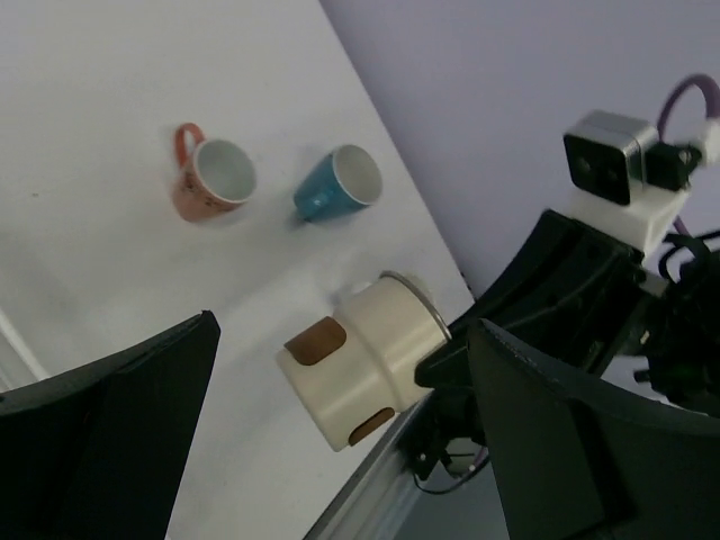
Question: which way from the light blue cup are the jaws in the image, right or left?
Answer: right

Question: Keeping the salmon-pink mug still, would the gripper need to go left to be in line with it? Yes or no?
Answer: Yes.

